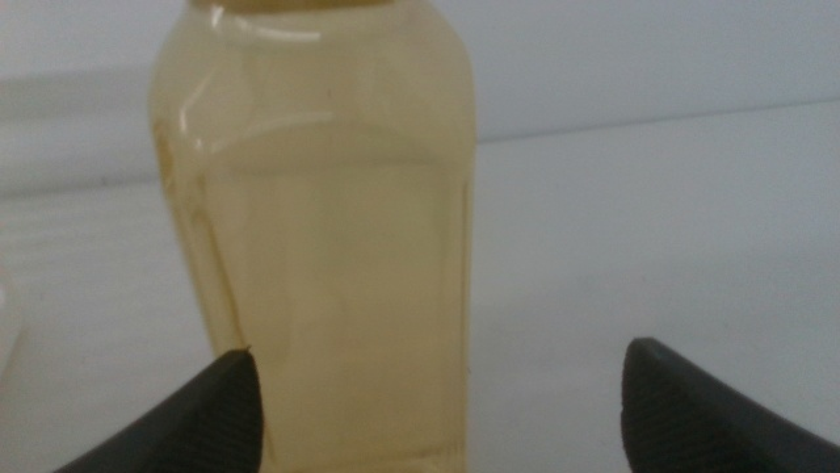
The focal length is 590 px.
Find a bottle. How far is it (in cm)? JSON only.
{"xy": [343, 326], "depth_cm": 24.9}
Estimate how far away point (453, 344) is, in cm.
23.8
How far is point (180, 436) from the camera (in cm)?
8.5
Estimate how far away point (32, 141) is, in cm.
33.0
